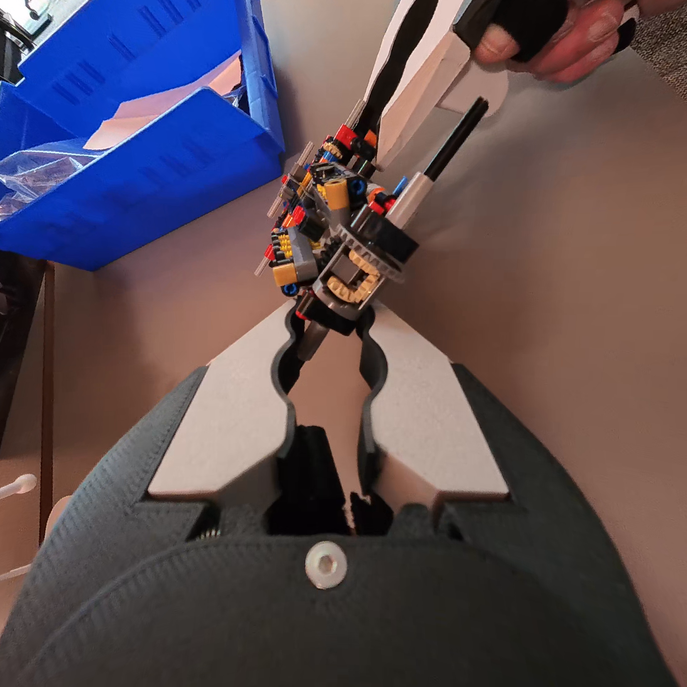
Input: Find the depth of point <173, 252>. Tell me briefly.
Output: From the lens, point <173, 252> is about 33.4 cm away.
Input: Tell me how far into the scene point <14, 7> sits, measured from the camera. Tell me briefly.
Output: From the viewpoint of this photo, point <14, 7> is 251.1 cm away.
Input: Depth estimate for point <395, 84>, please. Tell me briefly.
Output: In this image, the depth of point <395, 84> is roughly 19.1 cm.
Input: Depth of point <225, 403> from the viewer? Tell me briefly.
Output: Point <225, 403> appears at a camera distance of 8.1 cm.
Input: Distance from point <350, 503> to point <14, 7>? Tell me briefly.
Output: The direct distance between point <14, 7> and point <350, 503> works out to 453.3 cm.
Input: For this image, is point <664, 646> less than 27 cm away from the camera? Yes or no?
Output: Yes
